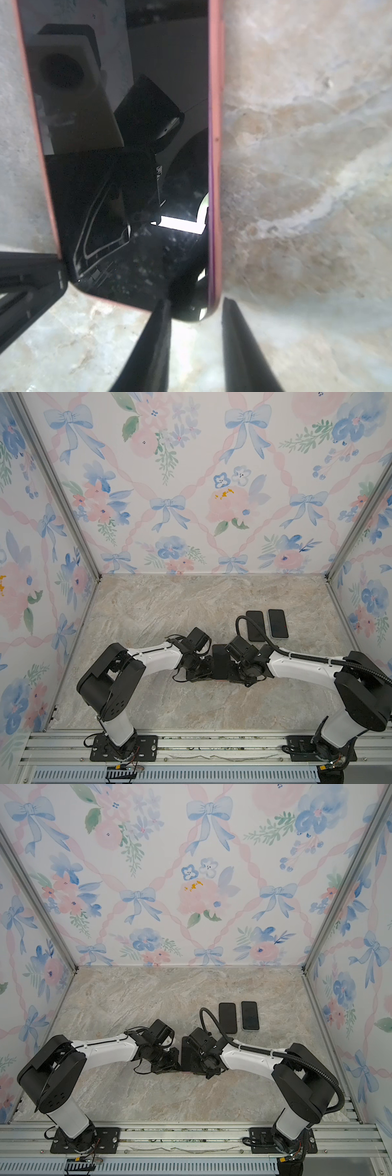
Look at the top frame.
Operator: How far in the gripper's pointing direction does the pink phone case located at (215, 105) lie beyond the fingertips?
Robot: Approx. 2.2cm.
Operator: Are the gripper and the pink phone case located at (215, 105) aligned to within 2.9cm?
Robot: No.
